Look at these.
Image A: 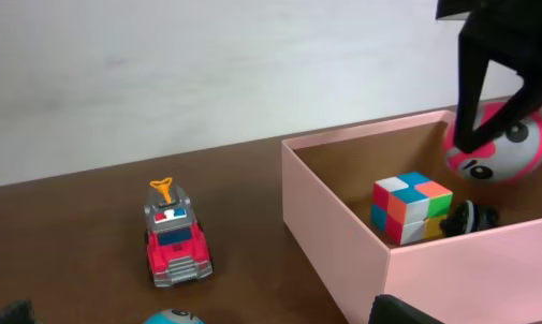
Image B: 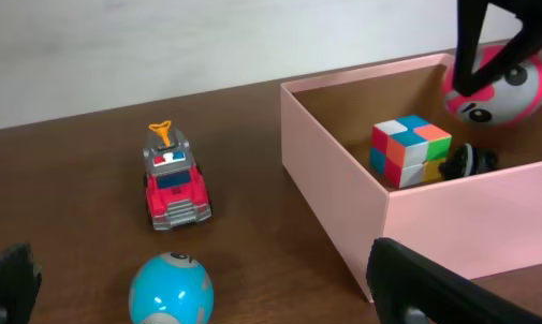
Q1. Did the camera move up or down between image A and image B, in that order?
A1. Down.

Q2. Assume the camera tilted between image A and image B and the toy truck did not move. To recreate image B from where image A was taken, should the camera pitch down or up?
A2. Down.

